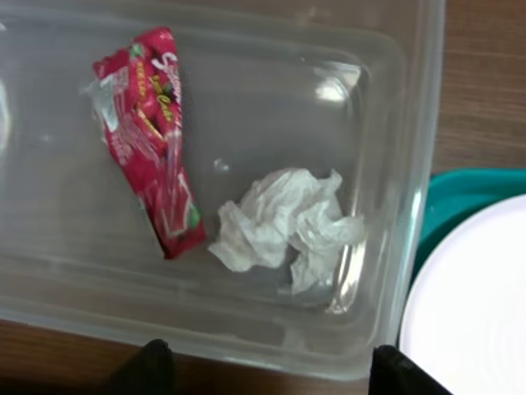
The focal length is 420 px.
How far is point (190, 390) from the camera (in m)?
0.261
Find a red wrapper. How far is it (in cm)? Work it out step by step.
Position in the image: (138, 92)
Opposite edges: (130, 46), (162, 248)
Size in pixels = √((162 − 130)² + (248 − 46)²) = 205 px
True size ≈ 12.2 cm
Depth = focal length × true size ÷ size in pixels = 420 × 12.2 ÷ 205 = 25.0 cm
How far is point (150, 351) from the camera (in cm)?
8.5
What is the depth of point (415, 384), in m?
0.073
